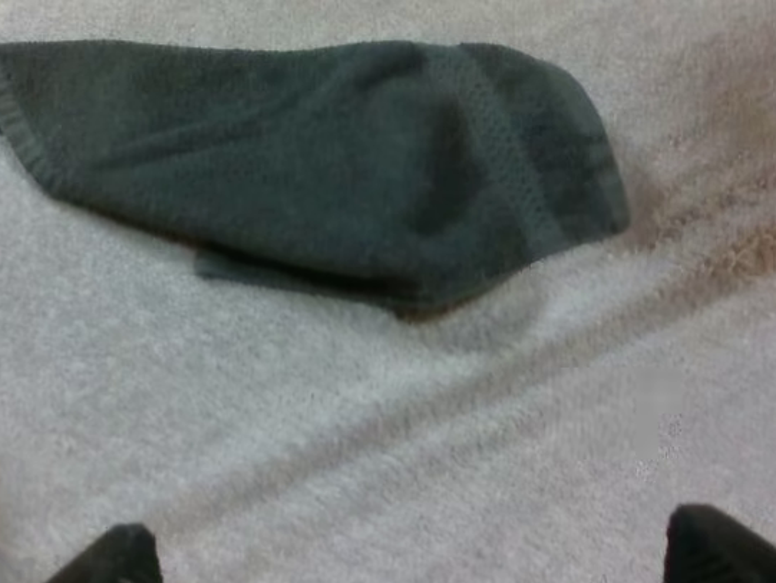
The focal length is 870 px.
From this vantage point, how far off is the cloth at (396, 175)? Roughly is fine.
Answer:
Approximately 44 centimetres.
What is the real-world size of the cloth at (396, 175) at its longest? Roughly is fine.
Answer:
Approximately 30 centimetres.
